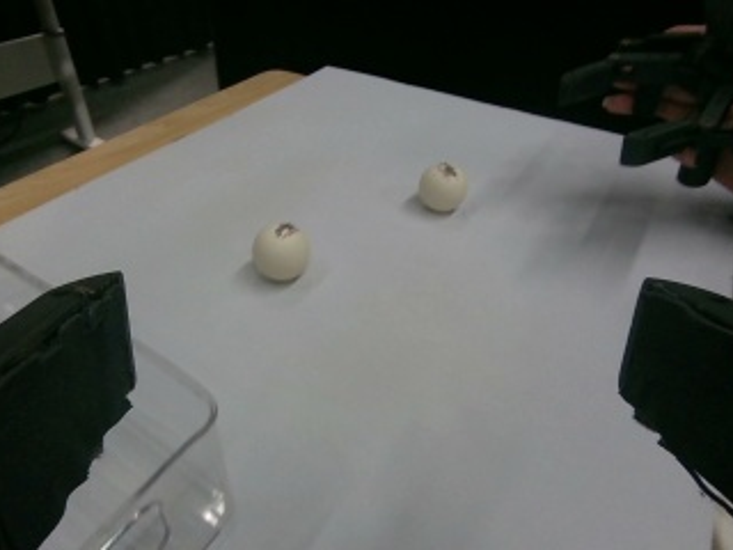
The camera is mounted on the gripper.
Pixel [303, 182] and pixel [101, 136]: which one is nearer to the camera?
pixel [303, 182]
Can you tell me whether pixel [615, 195] or pixel [221, 106] is closer to the camera?
pixel [615, 195]
Depth estimate for pixel [679, 90], please. In meters, please. No need to be exact. Number only.
0.39
How far back from the lens is pixel [571, 207]? In meters, please. No need to be exact. Number only.
0.45
Pixel [12, 67] — depth? In meters, please. No need to be exact. Number only.
1.48
